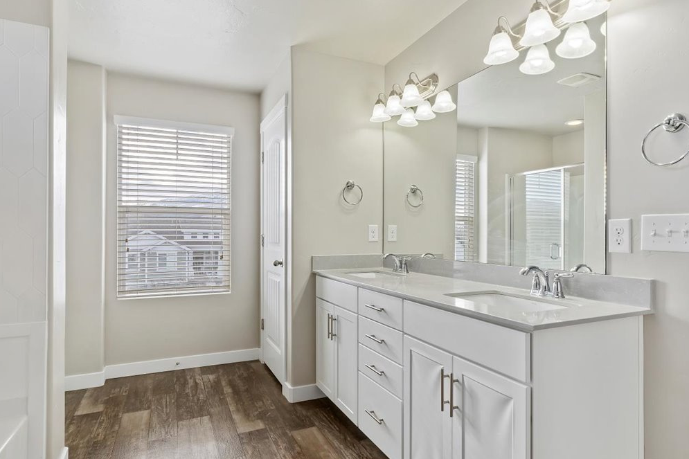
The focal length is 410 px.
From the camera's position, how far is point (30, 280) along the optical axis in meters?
1.75

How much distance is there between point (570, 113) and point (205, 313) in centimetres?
306

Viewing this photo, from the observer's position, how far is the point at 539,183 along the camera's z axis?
1.83 m

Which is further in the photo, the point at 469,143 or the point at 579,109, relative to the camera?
the point at 469,143

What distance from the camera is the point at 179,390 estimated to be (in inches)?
116

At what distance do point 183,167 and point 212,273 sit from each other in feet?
3.00

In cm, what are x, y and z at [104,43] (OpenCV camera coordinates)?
(-156, -121, 274)

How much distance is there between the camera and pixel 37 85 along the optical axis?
1782 mm

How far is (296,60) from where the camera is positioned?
2767 millimetres

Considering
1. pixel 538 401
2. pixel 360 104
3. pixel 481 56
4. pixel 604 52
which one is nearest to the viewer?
pixel 538 401

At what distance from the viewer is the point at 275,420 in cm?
247

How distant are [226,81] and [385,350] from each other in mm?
2590

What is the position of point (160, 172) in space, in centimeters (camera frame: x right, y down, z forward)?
(-150, -47, 339)

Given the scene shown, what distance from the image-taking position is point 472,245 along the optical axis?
2216mm

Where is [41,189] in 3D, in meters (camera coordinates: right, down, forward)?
(-1.28, -0.17, 1.77)

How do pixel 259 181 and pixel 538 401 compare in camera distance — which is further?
pixel 259 181

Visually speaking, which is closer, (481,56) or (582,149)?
(582,149)

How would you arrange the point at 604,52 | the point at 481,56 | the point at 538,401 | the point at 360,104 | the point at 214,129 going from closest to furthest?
the point at 538,401 < the point at 604,52 < the point at 481,56 < the point at 360,104 < the point at 214,129

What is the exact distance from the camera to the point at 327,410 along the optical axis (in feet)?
8.52

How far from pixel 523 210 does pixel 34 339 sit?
2.22m

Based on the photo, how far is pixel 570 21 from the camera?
153 cm

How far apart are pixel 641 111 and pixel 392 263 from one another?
1.76 m

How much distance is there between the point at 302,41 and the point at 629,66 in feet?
6.25
